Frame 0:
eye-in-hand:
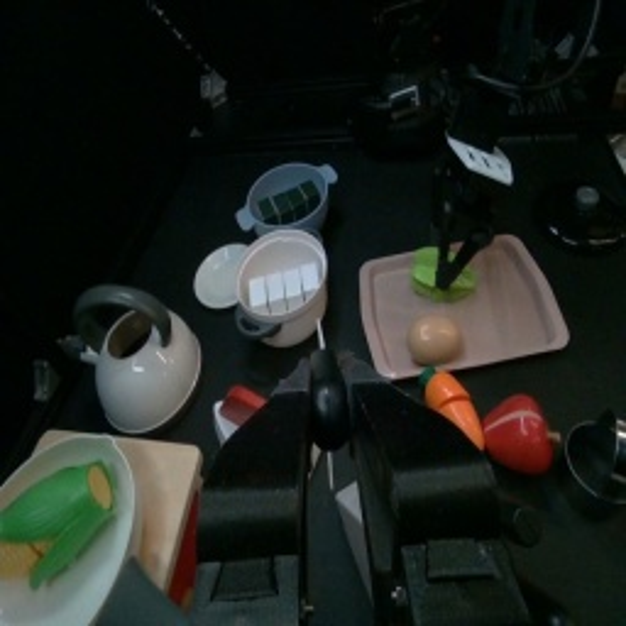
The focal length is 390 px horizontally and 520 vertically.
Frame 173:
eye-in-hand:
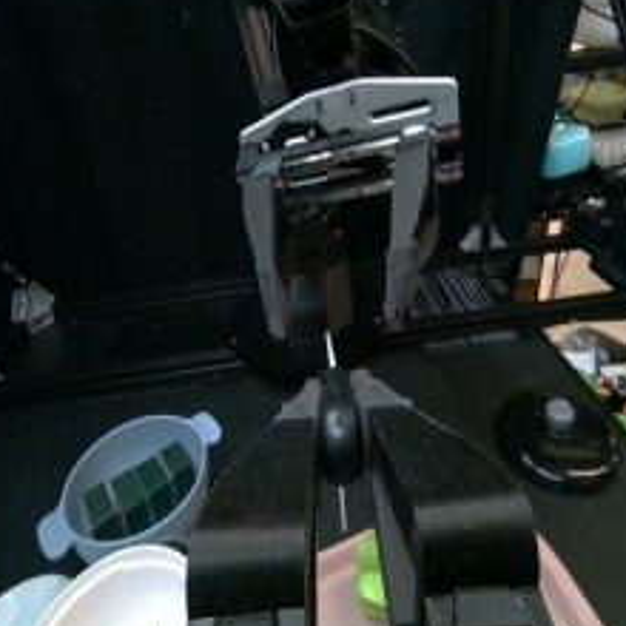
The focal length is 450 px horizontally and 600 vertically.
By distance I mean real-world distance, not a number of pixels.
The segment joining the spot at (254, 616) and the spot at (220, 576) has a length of 0.7 centimetres.
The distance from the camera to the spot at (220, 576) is 7.0 centimetres.
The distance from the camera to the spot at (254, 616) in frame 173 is 7.0 centimetres.
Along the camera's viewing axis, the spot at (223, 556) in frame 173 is 7.1 centimetres out.
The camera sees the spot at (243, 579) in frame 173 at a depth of 7.0 centimetres.
